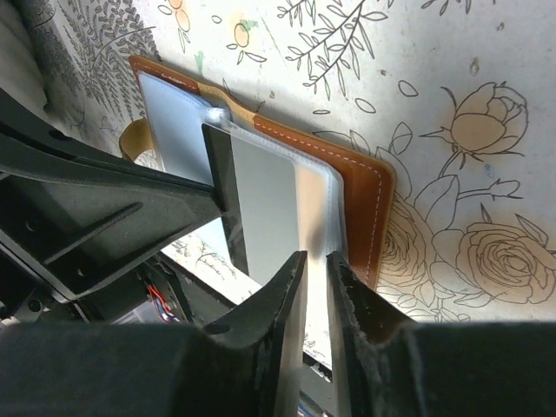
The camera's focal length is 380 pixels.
lateral correction for the card holder at pixel [367, 173] - 16 mm right
camera depth of the card holder at pixel [367, 173] - 116 mm
